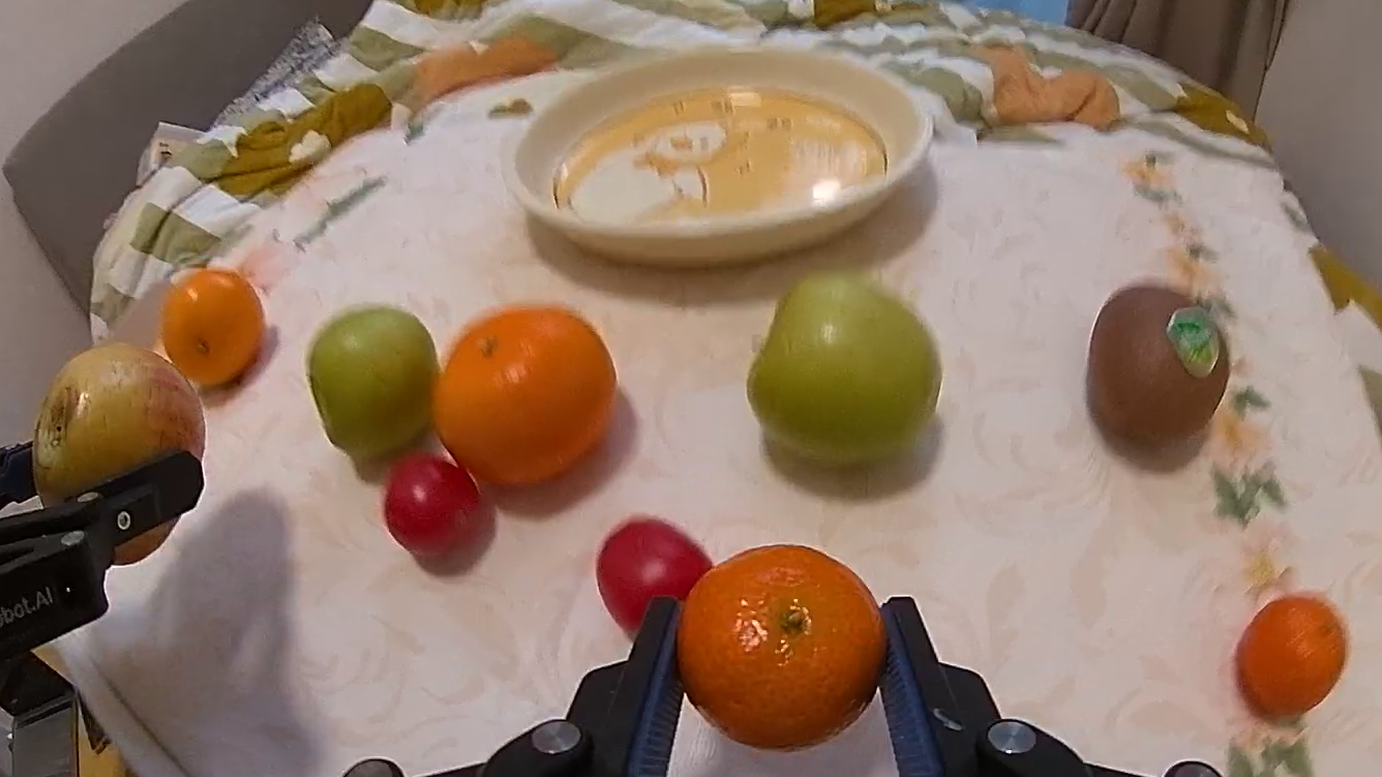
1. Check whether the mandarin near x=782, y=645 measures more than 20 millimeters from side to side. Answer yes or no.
Yes.
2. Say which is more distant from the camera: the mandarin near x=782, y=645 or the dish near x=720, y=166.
The dish.
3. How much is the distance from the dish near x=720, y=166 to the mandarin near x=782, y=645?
About 25.7 centimeters.
